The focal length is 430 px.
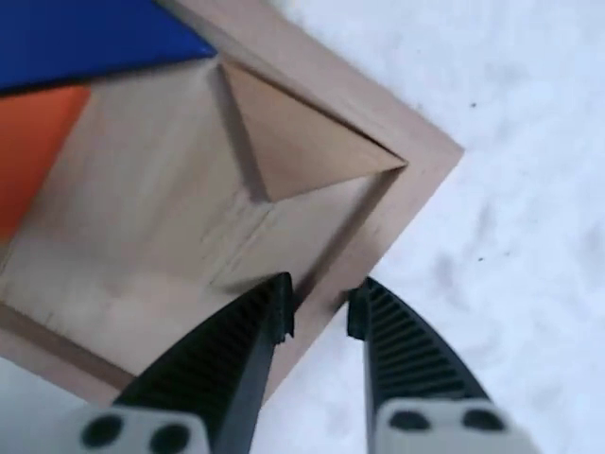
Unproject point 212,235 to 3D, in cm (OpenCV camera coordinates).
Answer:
(-2.4, 0.4, 11.9)

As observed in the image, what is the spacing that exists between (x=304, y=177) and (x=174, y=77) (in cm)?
4.0

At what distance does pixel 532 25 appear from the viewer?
100 millimetres

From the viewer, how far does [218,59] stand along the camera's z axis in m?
0.102

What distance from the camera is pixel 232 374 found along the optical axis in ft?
0.289

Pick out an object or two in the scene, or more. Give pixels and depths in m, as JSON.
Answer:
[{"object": "plain wood-coloured triangle", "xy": [302, 143], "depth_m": 0.102}]

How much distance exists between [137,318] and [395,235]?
0.263 feet

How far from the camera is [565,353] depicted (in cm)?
12.8

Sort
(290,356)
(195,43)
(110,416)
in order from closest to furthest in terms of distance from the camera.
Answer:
(110,416) < (195,43) < (290,356)

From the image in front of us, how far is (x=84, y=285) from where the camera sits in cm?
12.7

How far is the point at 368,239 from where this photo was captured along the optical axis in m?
0.110

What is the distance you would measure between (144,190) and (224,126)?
2.9 cm

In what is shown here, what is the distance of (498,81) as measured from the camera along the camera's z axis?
4.11 inches

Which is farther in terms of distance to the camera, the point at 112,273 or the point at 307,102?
the point at 112,273

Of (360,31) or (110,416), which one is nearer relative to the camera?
(110,416)

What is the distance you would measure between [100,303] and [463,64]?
11.9 cm

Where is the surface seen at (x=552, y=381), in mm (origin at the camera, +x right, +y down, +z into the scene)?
(78, 49, 132)

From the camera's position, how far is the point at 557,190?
0.113 metres
